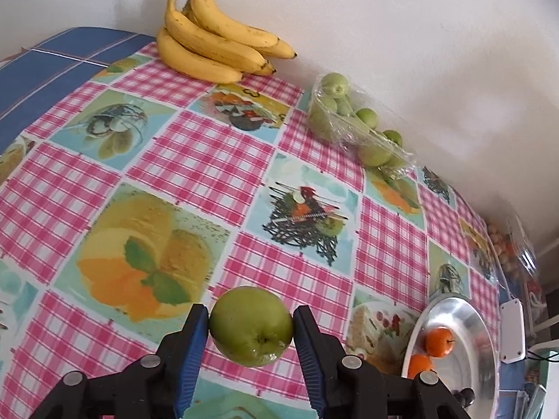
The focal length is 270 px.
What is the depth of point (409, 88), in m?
0.341
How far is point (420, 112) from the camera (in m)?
0.364
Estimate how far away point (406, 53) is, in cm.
29.6
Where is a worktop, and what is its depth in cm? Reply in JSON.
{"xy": [173, 162], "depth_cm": 25.9}
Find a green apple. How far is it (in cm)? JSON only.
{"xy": [252, 326], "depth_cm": 10.5}
